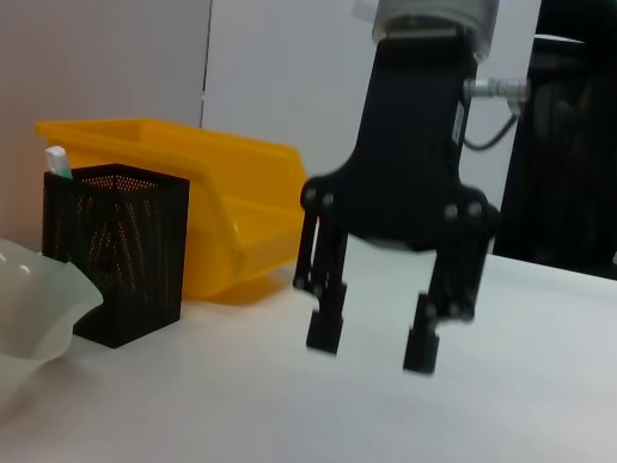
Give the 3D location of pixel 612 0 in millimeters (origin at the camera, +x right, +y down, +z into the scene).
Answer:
(767, -583, 1834)

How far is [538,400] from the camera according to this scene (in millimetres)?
495

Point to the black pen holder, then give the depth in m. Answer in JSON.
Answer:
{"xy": [116, 253], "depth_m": 0.485}

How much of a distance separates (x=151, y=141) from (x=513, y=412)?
442mm

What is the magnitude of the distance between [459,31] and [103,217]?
26.6 centimetres

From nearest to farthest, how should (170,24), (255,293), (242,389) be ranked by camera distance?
(242,389), (255,293), (170,24)

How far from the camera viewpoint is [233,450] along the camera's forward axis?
0.395 m

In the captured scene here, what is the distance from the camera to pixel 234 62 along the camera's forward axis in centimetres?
93.4

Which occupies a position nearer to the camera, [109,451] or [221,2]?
[109,451]

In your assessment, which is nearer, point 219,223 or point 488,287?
point 219,223

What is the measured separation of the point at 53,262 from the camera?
1.594 feet

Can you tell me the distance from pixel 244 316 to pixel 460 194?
304 mm

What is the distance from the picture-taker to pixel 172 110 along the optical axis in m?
0.891

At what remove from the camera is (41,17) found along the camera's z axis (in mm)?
664

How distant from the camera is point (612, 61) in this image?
1907mm

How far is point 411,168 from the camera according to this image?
0.318 meters

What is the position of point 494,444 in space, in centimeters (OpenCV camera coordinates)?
(10.9, 12.5, 43.1)

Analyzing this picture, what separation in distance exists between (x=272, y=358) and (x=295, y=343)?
1.28 inches
